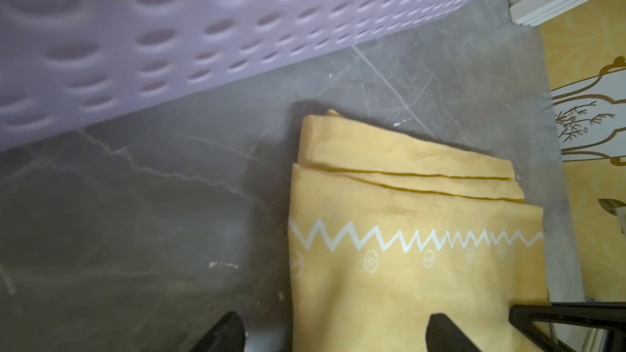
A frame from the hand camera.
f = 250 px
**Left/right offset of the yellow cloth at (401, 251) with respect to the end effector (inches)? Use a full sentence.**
Centering the tool tip on the yellow cloth at (401, 251) calls for a sideways translation of 1.6 inches to the right.

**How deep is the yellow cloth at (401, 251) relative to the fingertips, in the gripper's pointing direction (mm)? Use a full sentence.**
Measured along the approach axis, the fingertips are short of the yellow cloth at (401, 251) by 55 millimetres.

